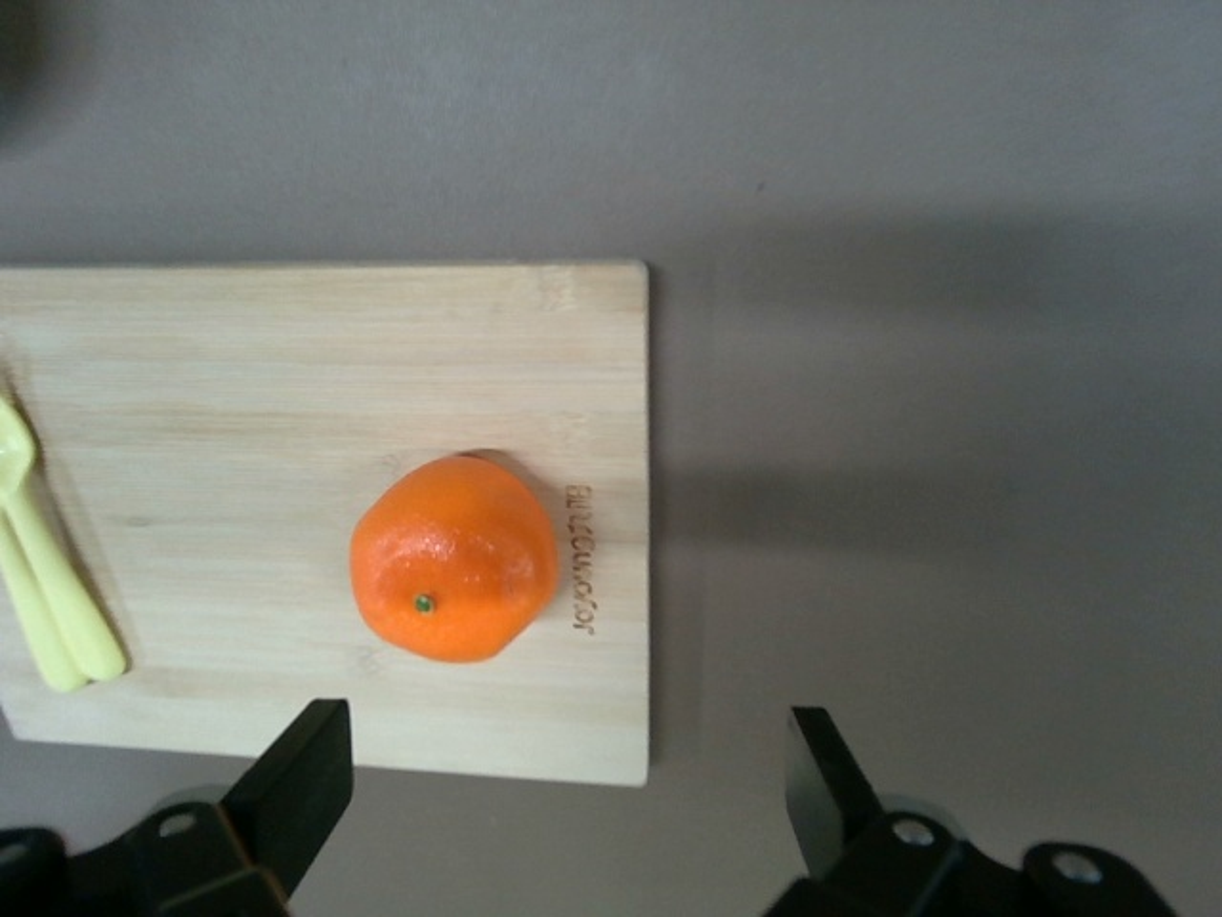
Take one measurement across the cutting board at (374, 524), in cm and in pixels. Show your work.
Physical size ~ 26.0 cm
Edge pixels: (63, 524), (648, 524)
Size in the image = 648 - 63 = 585 px
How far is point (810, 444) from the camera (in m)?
0.29
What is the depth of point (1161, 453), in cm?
27.9
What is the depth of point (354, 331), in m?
0.28
